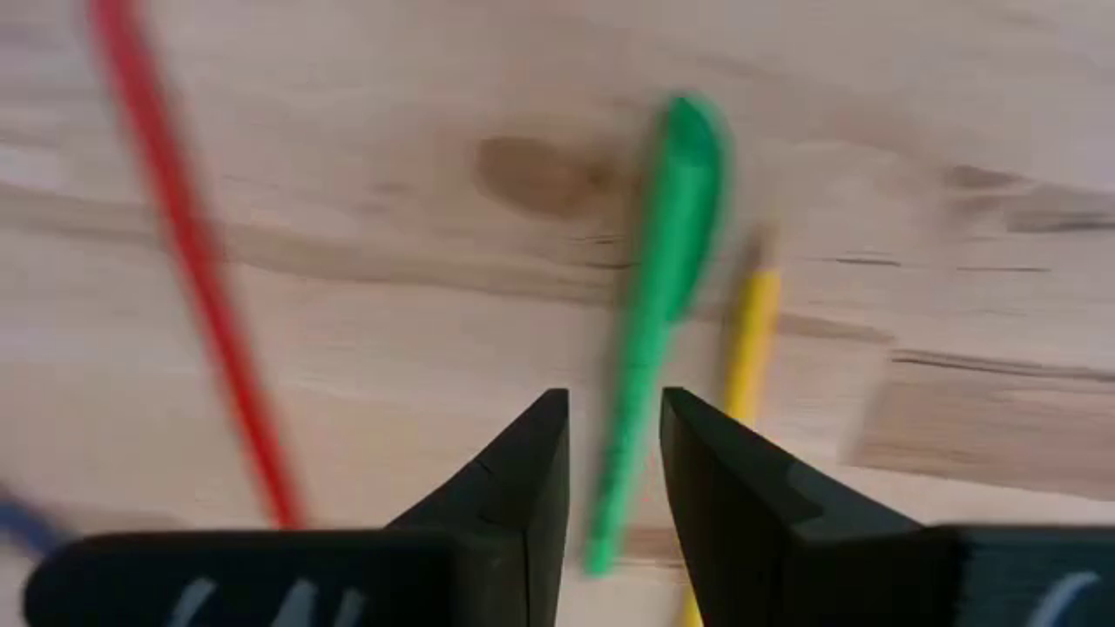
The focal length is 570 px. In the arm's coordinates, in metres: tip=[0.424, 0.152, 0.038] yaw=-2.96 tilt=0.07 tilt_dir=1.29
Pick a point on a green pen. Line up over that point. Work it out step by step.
Green pen: pixel (662, 296)
Where the gripper would land: (613, 324)
Error right in the image ≈ 0.011 m
Error up in the image ≈ 0.010 m
Image right, in the arm's axes = (cos(yaw), sin(yaw)) = (cos(-2.96), sin(-2.96)) = (-0.984, -0.181)
Image up, in the arm's axes = (-sin(yaw), cos(yaw)) = (0.181, -0.984)
Move = error right × image right + error up × image up = 0.011 × (-0.984, -0.181) + 0.010 × (0.181, -0.984) = (-0.009, -0.012) m
Goal = tip + move = (0.424, 0.152) + (-0.009, -0.012) = (0.415, 0.140) m
Distance to move = √((-0.009)² + (-0.012)²) = 0.015 m
Lined up to begin with (within 0.02 m)? 0.015 < 0.02, so yes
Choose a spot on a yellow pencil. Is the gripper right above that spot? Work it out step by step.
Yellow pencil: pixel (748, 340)
Where the gripper would land: (613, 324)
Error right in the image ≈ 0.034 m
Error up in the image ≈ -0.003 m
Image right, in the arm's axes = (cos(yaw), sin(yaw)) = (cos(-2.96), sin(-2.96)) = (-0.984, -0.181)
Image up, in the arm's axes = (-sin(yaw), cos(yaw)) = (0.181, -0.984)
Move = error right × image right + error up × image up = 0.034 × (-0.984, -0.181) + (-0.003) × (0.181, -0.984) = (-0.034, -0.003) m
Goal = tip + move = (0.424, 0.152) + (-0.034, -0.003) = (0.390, 0.149) m
Distance to move = √((-0.034)² + (-0.003)²) = 0.034 m
Lined up (within 0.02 m)? 0.034 ≥ 0.02, so no
